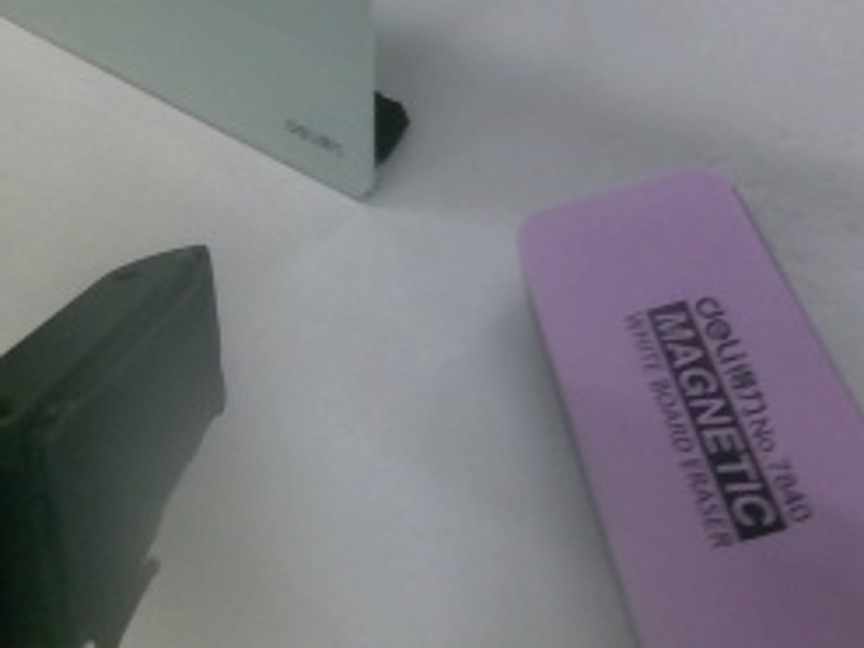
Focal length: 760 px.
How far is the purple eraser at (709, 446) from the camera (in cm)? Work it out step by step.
True span ≈ 4.8 cm
Edges: (593, 485), (848, 400)
Span in the image = √((848 − 593)² + (485 − 400)²) = 269 px
Depth = focal length × true span / span in the image = 760 × 4.8 / 269 = 13.6 cm
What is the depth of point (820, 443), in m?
0.132
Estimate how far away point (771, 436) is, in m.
0.134
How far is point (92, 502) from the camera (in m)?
0.065
